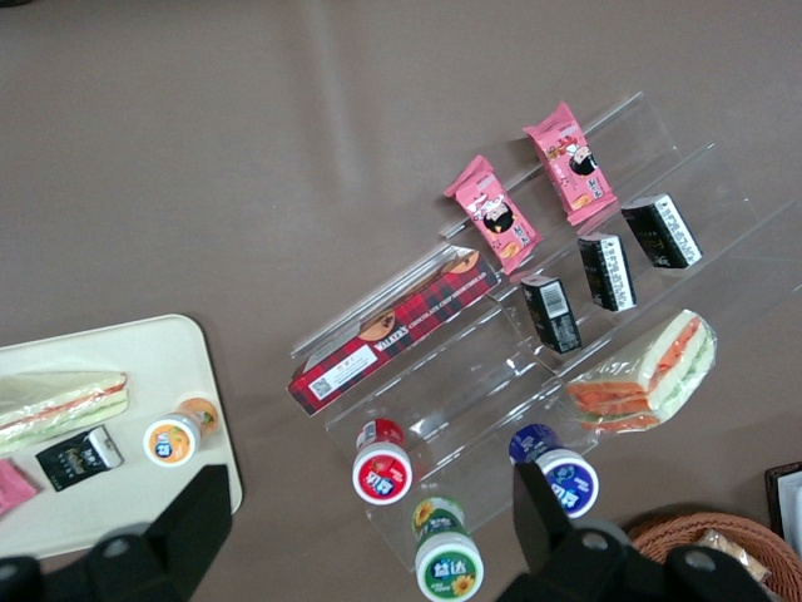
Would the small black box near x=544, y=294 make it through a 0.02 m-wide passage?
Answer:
no
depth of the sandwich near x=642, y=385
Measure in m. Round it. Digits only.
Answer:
0.36
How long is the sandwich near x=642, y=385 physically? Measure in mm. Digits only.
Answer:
144
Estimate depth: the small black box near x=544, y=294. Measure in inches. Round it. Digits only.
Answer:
18
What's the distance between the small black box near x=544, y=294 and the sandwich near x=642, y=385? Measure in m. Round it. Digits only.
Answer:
0.13
